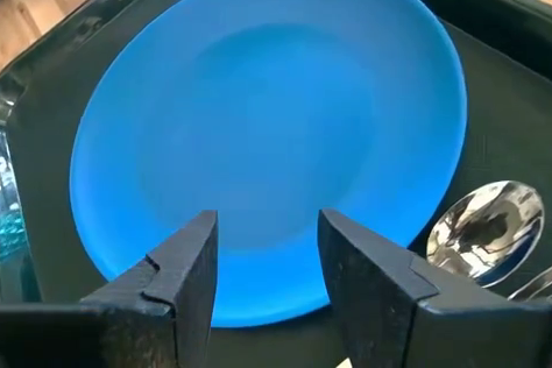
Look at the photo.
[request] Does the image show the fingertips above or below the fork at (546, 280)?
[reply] above
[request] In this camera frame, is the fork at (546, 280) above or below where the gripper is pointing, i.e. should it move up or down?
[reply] down
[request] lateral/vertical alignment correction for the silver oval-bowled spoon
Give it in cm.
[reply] 10.4 right, then 3.6 down
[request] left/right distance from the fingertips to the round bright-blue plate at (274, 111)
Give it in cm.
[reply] 1.3 right
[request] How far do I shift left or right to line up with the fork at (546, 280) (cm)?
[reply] 12.0 right
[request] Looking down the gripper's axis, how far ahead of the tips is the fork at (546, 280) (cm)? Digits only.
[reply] 3.5
